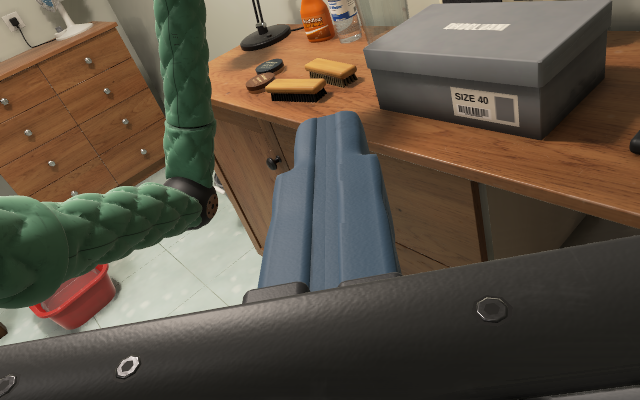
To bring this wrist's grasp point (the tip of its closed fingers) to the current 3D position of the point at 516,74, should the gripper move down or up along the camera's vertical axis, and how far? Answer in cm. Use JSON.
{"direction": "up", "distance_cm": 14.7}

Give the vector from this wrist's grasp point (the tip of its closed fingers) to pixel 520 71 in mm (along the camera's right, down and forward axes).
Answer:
(257, -149, 456)

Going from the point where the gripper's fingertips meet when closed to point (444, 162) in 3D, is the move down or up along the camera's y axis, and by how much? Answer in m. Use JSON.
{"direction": "up", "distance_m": 0.036}

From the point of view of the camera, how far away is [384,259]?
8.8 centimetres

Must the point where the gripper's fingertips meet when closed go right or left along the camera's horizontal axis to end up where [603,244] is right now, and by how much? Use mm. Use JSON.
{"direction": "right", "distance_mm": 33}

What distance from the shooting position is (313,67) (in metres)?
1.058

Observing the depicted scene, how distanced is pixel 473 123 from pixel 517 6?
20.9 cm

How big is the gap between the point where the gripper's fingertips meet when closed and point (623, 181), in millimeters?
527

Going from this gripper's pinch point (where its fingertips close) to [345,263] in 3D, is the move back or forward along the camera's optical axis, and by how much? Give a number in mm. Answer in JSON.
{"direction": "back", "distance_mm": 62}

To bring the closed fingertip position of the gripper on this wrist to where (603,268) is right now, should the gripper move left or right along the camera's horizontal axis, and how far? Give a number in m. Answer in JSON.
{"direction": "right", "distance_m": 0.031}

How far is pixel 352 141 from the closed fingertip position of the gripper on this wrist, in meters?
0.024

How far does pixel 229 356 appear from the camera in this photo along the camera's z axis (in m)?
0.063

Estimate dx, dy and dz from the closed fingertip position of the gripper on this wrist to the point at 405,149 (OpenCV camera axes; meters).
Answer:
(0.131, -0.061, 0.587)

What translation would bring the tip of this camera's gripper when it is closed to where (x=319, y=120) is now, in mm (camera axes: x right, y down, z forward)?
(-5, -6, -8)

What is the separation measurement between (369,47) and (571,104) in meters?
0.332

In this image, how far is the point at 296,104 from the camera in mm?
1009

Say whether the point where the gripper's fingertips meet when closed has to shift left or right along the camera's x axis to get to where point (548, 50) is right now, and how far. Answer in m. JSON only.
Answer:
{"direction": "right", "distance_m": 0.289}

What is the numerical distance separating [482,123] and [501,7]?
0.700 feet

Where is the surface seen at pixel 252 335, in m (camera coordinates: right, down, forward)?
(-0.009, 0.019, 0.065)

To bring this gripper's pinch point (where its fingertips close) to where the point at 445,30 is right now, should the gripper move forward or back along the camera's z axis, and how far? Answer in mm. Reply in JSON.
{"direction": "forward", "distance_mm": 609}
